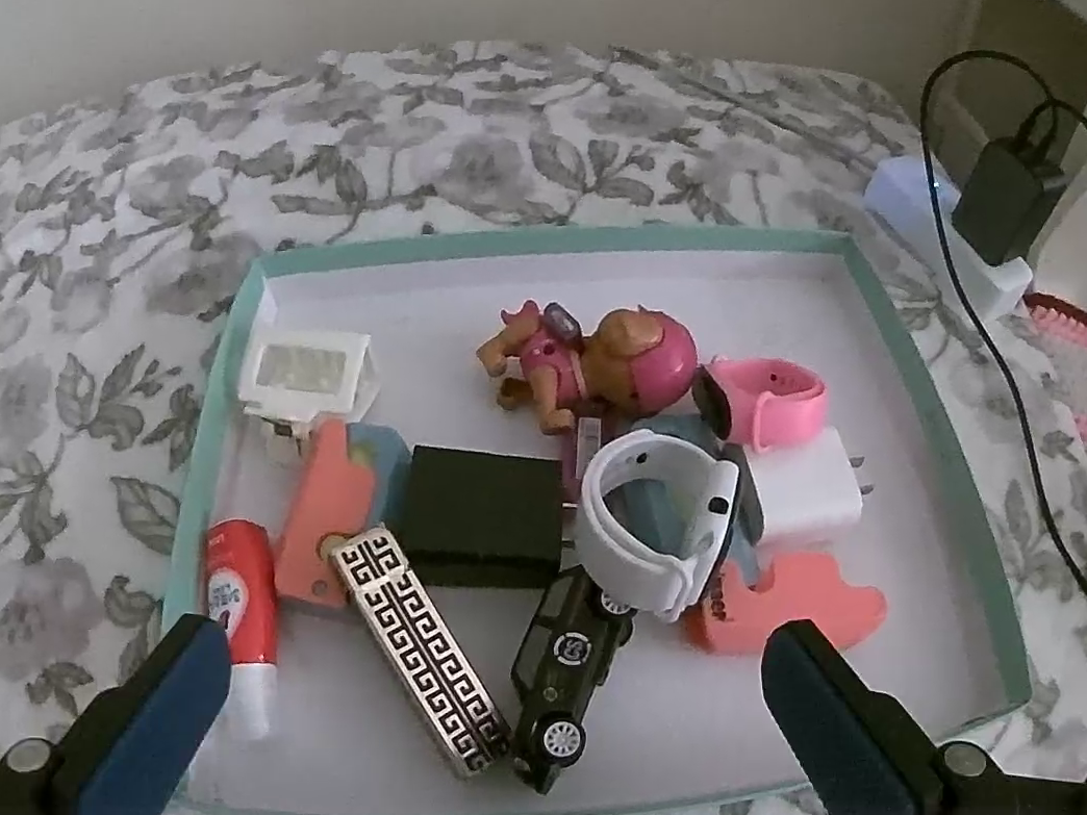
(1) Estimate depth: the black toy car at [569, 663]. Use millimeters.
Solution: 172
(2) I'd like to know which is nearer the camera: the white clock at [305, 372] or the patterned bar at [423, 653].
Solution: patterned bar
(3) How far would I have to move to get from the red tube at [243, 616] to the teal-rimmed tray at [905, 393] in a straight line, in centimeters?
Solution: 28
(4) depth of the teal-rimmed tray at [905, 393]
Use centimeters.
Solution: 24
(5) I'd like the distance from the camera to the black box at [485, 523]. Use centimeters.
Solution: 20
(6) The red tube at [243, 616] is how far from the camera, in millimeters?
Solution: 195
